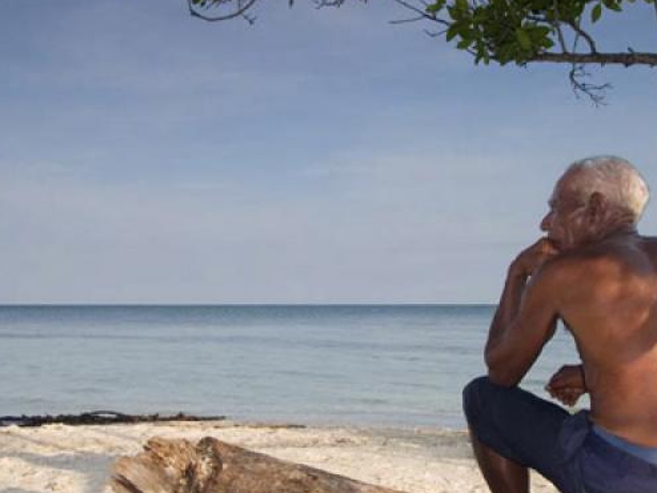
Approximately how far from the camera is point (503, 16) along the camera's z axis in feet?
18.3

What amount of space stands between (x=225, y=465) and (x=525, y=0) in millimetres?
3684

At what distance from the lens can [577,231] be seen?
387 cm

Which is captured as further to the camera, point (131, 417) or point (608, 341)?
point (131, 417)

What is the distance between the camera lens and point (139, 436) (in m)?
11.1

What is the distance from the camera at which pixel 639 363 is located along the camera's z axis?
3439mm

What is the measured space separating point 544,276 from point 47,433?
917 centimetres

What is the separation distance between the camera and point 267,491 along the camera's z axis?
13.2 ft

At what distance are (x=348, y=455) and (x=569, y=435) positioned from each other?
5.05 metres

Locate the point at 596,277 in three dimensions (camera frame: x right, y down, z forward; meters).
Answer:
(1.10, 0.13, 3.47)

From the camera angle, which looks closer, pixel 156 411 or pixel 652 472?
pixel 652 472

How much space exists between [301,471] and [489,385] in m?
1.02

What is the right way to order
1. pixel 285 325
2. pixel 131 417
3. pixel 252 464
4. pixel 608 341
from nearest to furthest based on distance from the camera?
pixel 608 341
pixel 252 464
pixel 131 417
pixel 285 325

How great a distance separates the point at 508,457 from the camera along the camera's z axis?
4067 millimetres

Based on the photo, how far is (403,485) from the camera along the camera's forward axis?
676 cm

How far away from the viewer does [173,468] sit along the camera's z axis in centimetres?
412

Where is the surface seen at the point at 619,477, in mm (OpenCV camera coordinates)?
(1239, 989, 3570)

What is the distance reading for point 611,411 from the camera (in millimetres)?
3534

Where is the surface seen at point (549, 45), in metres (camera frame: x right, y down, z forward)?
(1.45, -1.32, 5.60)

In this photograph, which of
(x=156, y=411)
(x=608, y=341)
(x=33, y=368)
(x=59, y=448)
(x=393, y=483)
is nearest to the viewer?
(x=608, y=341)

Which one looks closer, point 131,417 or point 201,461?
point 201,461

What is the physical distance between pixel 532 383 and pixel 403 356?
1042 cm

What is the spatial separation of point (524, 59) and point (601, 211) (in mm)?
2158
